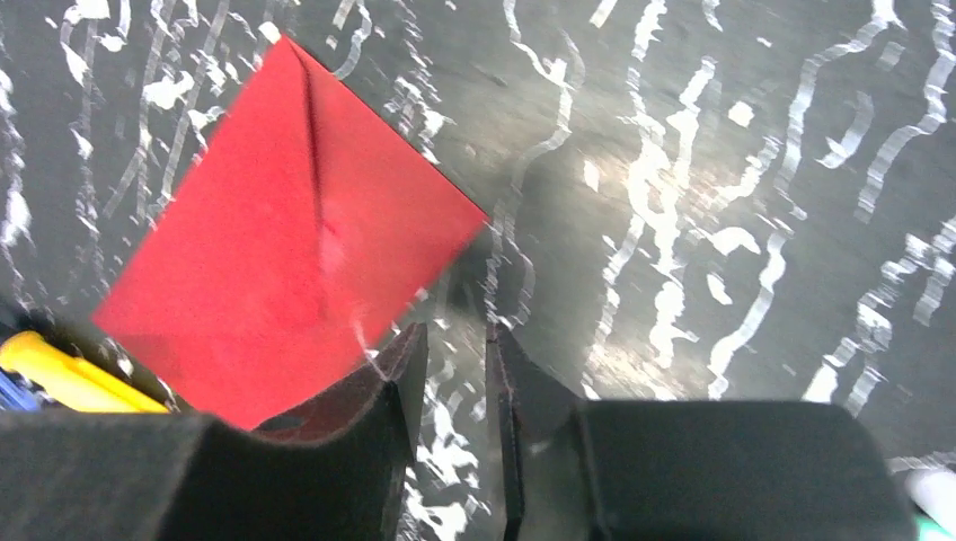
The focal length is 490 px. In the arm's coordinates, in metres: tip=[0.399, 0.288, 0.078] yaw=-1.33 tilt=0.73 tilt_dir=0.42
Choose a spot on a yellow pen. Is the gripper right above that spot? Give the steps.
Yellow pen: at (74, 380)
Going straight down, the gripper lands at: (481, 294)
Gap right in the picture: about -0.189 m
Gap up in the picture: about -0.042 m
Picture right, in the arm's axes = (cos(yaw), sin(yaw)) = (cos(-1.33), sin(-1.33)) = (0.238, -0.971)
Picture up, in the arm's axes = (-sin(yaw), cos(yaw)) = (0.971, 0.238)
Move = gap right * picture right + gap up * picture up = -0.189 * (0.238, -0.971) + (-0.042) * (0.971, 0.238) = (-0.086, 0.174) m
Target = tip + move = (0.399, 0.288) + (-0.086, 0.174) = (0.313, 0.462) m
Length of the move = sqrt((-0.086)^2 + 0.174^2) = 0.194 m
Lined up (within 0.02 m)? 0.194 >= 0.02, so no
